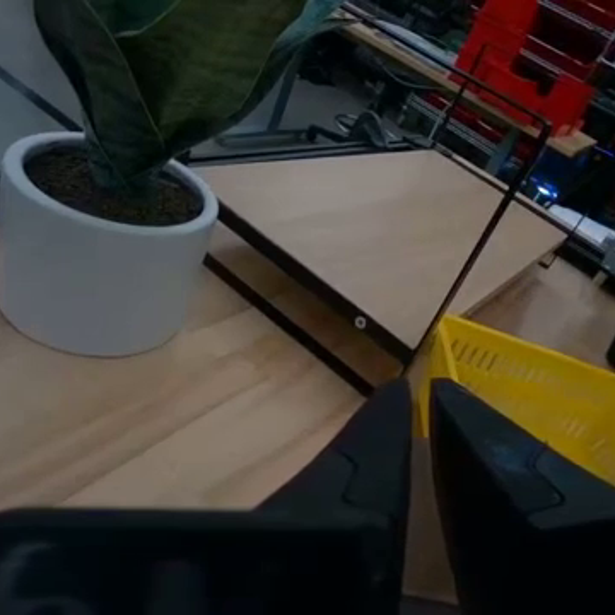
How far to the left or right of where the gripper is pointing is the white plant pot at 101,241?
12.7 centimeters left
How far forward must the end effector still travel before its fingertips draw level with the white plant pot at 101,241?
13.3 centimeters
